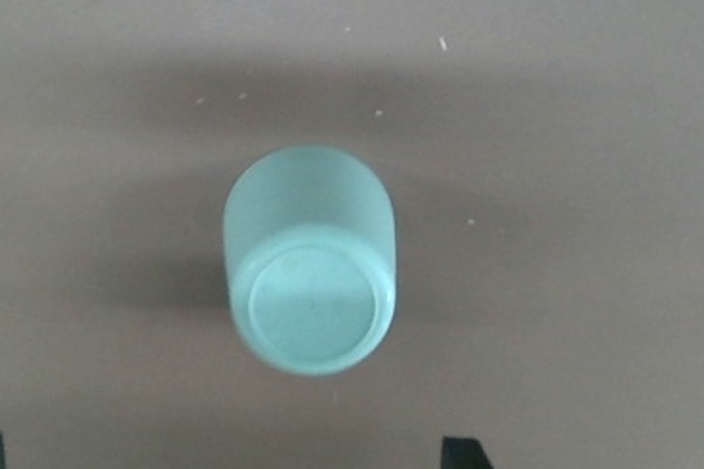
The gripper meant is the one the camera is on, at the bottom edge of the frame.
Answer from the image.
The off-center distance of the light blue cup at (x=310, y=260) from the gripper centerline is 2.2 cm to the right.
In the eye-in-hand camera, the up/down gap between the gripper's aim and the light blue cup at (x=310, y=260) is 2.5 cm up.
In the pointing direction, the distance still to close between the jaws and the light blue cup at (x=310, y=260) is 8.8 cm.
